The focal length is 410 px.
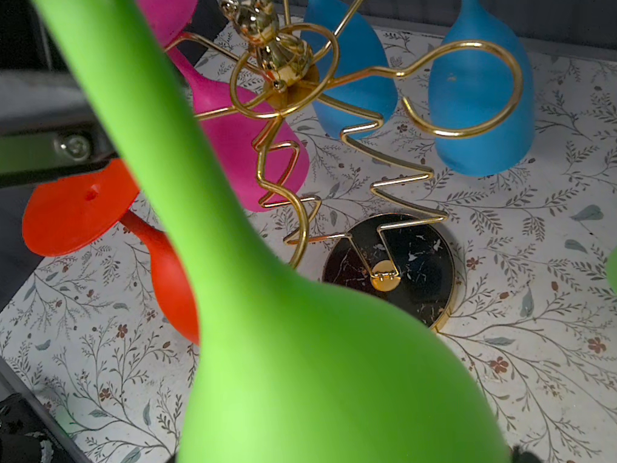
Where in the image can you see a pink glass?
(236, 139)

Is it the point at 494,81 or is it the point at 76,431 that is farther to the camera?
the point at 76,431

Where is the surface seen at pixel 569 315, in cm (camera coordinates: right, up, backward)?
(26.0, -7.8, -37.1)

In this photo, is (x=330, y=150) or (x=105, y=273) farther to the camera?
(x=105, y=273)

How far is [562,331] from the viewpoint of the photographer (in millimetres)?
367

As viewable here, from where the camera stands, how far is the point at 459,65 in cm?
26.6

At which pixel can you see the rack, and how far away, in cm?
[394, 258], 45.6 cm

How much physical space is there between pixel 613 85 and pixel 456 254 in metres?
0.279

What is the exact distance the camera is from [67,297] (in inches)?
26.34

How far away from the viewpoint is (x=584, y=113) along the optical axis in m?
0.459

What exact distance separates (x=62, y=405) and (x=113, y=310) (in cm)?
12.5

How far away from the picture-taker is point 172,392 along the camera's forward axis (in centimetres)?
51.9

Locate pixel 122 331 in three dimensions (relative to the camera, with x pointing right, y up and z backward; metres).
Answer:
(-0.249, -0.130, -0.594)

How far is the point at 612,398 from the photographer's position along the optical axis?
1.074ft

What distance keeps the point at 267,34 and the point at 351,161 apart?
0.365 m

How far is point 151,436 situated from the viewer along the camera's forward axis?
1.646 feet

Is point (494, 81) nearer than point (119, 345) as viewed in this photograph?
Yes

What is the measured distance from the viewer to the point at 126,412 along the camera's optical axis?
0.532m

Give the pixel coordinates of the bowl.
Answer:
(342,454)

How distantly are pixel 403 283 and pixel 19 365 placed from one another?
1.870ft
